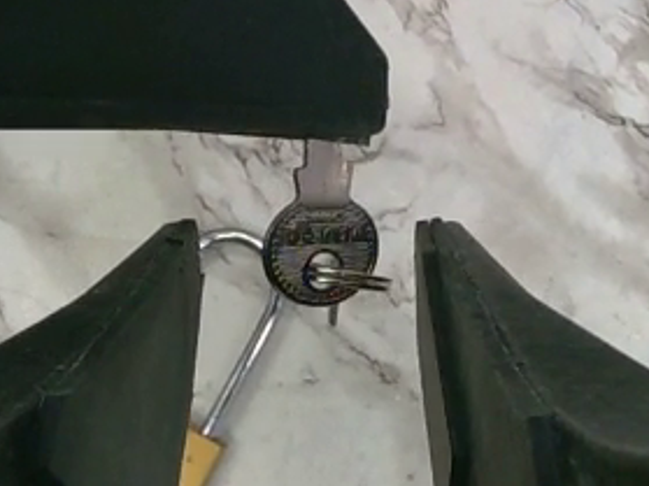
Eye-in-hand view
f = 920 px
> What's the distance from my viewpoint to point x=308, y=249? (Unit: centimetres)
14.7 cm
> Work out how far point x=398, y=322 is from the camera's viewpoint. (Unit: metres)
0.334 m
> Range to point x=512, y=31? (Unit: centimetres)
34.4 cm
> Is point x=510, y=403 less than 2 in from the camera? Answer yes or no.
no
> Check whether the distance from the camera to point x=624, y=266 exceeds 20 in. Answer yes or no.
no
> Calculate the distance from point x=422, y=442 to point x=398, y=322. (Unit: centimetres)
4.2 cm
